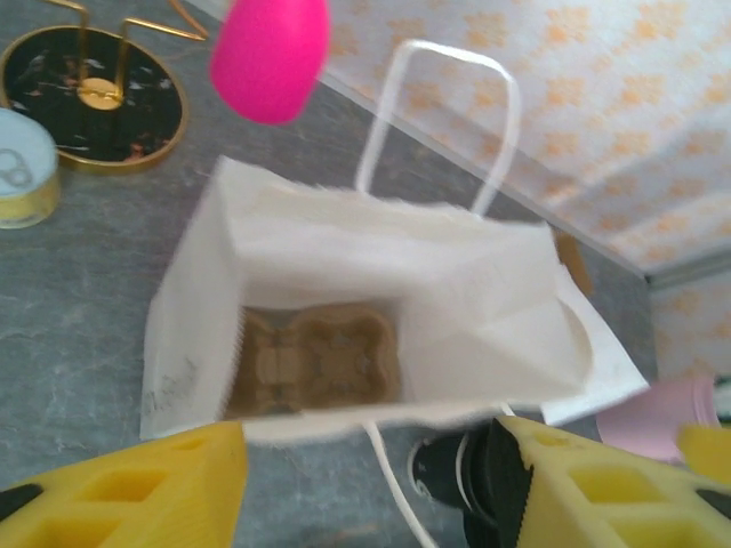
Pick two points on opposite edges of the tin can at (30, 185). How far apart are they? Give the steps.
True size ≈ 8.7 cm
Edge pixels: (30, 119), (30, 225)
Size in the image = 225 − 119 = 106 px
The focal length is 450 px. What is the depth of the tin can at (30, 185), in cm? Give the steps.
Depth = focal length × true size / size in the image = 450 × 8.7 / 106 = 36.9 cm
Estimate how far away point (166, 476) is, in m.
0.069
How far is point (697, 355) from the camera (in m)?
0.810
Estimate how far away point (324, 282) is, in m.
0.357
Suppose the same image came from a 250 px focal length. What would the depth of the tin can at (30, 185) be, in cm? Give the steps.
Depth = focal length × true size / size in the image = 250 × 8.7 / 106 = 20.5 cm
